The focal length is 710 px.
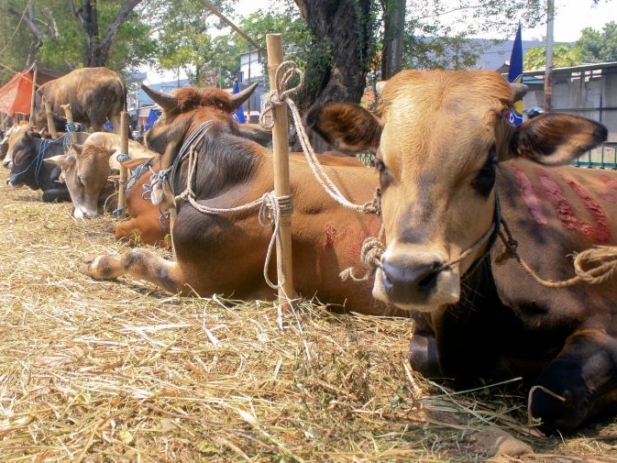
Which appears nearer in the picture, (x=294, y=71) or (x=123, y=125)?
(x=294, y=71)

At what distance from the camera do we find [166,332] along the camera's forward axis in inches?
173

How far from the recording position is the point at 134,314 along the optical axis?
16.2 ft

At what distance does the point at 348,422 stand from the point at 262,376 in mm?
604

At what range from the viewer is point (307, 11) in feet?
36.0

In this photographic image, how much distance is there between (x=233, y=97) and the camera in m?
6.14

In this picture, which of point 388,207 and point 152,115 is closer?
point 388,207

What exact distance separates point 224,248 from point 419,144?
2.34 metres

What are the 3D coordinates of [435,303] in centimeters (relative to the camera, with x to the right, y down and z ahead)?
(49, 28, 271)

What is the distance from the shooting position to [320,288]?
4854 millimetres

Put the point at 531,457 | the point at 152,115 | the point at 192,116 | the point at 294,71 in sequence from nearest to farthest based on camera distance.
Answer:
the point at 531,457 < the point at 294,71 < the point at 192,116 < the point at 152,115

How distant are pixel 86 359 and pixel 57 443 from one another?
1.00 m

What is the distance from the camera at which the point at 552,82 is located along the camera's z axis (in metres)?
19.4

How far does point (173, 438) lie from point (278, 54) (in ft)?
8.66

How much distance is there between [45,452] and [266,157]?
3007 mm

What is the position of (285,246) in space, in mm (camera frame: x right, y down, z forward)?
(-150, 96, 4619)

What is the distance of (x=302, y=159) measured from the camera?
562cm

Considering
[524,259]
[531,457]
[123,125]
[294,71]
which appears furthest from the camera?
[123,125]

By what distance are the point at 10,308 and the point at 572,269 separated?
383 centimetres

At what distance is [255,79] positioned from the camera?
3530 cm

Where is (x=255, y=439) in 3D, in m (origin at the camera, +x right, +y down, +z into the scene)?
(-0.22, 0.86, 2.92)

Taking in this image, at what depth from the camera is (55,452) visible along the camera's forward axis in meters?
2.88

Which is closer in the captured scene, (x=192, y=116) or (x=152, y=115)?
(x=192, y=116)
